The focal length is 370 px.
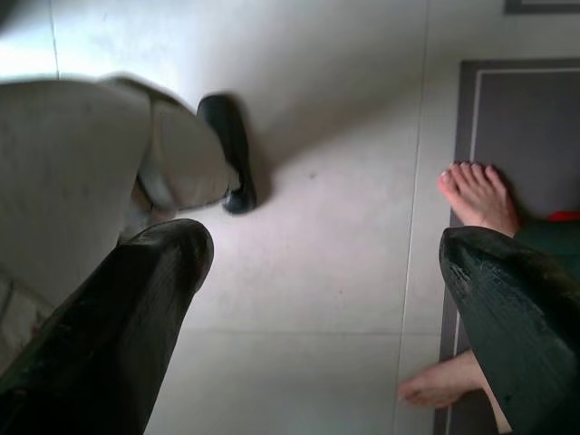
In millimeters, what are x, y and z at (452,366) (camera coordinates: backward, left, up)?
(-669, -299, -279)

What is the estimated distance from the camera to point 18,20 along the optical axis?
559 mm

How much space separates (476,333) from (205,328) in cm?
64.0

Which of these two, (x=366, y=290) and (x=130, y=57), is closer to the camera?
(x=130, y=57)

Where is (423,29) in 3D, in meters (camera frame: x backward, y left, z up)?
(-0.541, -0.199, 0.275)

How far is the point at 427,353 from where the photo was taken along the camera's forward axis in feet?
2.231

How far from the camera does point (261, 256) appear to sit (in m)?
0.634

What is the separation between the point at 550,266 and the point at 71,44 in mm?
666

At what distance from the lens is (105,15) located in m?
0.540

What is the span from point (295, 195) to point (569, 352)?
0.556 meters

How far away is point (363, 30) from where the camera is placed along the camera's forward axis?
1.772 feet

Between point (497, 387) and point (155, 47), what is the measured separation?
60.6 centimetres

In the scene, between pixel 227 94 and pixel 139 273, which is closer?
pixel 139 273

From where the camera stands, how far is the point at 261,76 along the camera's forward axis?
21.93 inches

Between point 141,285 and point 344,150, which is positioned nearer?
point 141,285

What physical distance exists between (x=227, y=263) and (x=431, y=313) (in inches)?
14.92

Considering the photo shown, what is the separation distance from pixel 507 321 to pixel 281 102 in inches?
21.15

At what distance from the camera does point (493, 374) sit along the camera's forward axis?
0.078 metres

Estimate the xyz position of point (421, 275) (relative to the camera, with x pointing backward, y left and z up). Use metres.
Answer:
(-0.646, -0.233, -0.109)

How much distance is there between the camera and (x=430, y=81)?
561mm

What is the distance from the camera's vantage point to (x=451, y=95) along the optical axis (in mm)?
567
